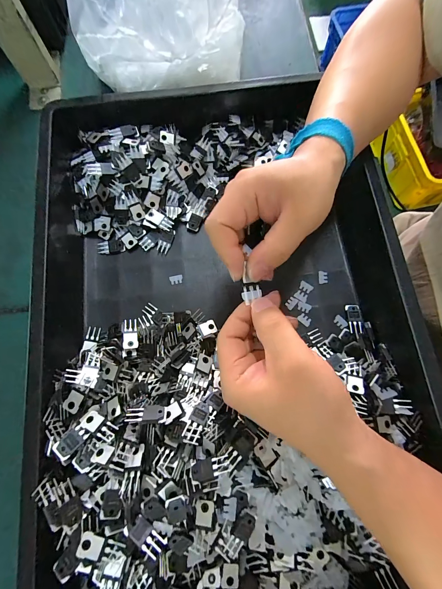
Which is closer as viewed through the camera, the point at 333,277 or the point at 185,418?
the point at 185,418

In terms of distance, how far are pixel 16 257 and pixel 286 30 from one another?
561 mm

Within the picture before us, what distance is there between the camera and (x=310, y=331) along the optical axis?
31.6 cm

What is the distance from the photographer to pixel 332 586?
22.8cm

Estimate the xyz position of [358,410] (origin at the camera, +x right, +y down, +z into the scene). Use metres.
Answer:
(0.134, 0.113, 0.260)

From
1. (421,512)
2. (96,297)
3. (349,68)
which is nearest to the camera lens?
(421,512)

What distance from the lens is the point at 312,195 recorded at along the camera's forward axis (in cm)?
20.2

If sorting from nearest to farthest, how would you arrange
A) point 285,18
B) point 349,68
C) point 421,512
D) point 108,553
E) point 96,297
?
point 421,512, point 108,553, point 349,68, point 96,297, point 285,18

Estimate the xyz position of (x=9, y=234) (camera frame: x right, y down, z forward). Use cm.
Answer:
(-27.8, -7.9, 35.1)

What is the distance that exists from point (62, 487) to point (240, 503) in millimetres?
148

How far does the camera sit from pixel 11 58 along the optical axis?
1.231 ft

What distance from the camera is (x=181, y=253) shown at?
0.344 metres

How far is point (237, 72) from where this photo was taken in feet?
1.248

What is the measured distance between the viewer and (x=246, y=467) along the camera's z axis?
22.7 cm

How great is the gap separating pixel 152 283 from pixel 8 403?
0.700 feet

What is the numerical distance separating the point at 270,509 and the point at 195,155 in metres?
0.386

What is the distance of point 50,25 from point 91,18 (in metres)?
0.226

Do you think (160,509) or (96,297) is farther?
(96,297)

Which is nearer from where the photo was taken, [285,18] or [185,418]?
[185,418]

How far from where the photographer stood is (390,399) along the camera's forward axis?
0.861 feet

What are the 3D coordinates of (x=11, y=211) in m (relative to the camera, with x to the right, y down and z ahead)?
(-0.281, -0.111, 0.359)

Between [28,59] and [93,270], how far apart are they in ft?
1.074

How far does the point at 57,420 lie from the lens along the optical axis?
24.4 centimetres
